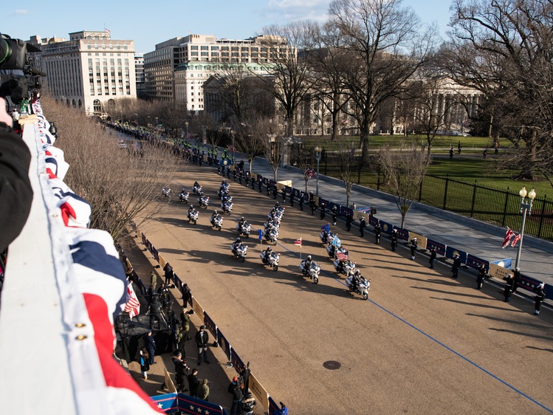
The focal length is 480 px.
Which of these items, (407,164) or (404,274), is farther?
(407,164)

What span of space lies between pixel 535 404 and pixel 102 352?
13032 mm

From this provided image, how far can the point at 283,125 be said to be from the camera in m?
45.0

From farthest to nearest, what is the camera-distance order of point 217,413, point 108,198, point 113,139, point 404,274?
point 113,139 → point 404,274 → point 108,198 → point 217,413

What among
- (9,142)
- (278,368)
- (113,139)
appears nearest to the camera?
(9,142)

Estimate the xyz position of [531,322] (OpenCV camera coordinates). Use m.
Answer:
(8.43, 3.80, 16.23)

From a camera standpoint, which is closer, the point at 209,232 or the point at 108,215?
the point at 108,215

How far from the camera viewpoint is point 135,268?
20.6 metres

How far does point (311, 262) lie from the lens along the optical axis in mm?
19252

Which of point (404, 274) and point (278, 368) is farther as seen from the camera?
point (404, 274)

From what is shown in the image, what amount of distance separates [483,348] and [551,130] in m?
16.8

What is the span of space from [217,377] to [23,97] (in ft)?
28.8

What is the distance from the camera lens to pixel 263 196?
117 ft

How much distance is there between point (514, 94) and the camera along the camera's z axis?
31.2 m

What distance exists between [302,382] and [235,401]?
208 centimetres

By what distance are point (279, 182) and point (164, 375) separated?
24.2 metres

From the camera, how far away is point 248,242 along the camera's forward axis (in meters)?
24.3

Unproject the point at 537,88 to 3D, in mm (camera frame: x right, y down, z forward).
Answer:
(14643, -6652, 27570)

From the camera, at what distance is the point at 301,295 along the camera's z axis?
17981mm

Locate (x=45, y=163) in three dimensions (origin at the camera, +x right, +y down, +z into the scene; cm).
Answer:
(-199, -38, 404)

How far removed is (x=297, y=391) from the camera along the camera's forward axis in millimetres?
12067

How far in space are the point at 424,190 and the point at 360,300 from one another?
20436mm

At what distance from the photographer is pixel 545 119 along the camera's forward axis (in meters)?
27.0
